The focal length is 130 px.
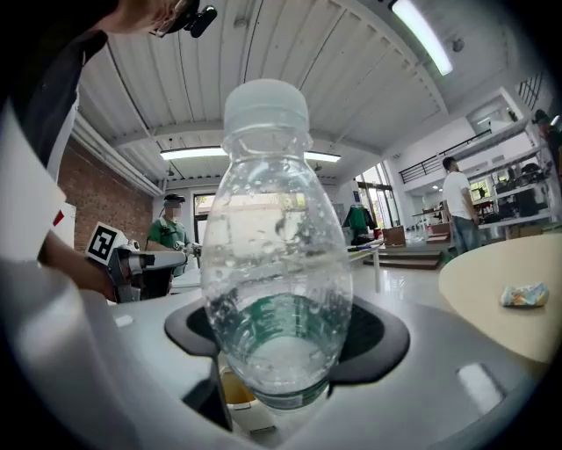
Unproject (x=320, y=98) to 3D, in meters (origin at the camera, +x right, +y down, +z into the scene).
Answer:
(0.498, -1.728, 1.458)

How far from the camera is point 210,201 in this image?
336.0 cm

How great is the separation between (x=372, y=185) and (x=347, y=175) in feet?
6.018

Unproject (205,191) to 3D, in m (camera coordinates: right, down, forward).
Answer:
(-2.132, -0.782, 3.214)

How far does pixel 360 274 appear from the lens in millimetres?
2420

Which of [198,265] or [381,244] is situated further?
[381,244]

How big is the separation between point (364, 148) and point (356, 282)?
111.09 inches

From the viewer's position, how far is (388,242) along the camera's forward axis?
318.6cm

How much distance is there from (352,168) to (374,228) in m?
2.385

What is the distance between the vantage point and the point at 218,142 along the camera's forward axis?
2.059 m

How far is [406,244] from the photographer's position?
9.274 ft

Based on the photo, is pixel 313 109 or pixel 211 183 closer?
pixel 313 109

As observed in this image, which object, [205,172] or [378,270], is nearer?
[378,270]

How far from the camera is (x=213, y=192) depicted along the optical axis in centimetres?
334.1

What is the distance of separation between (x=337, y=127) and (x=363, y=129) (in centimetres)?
57.3

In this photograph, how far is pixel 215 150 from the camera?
178.7 centimetres

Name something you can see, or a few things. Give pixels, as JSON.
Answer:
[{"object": "clear plastic bottle", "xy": [277, 264]}]

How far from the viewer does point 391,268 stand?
87.77 inches
